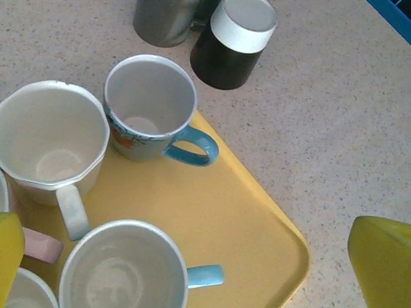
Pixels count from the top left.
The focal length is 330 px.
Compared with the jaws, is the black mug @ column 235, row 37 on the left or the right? right
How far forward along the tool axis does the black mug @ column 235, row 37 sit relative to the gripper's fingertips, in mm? 298 mm
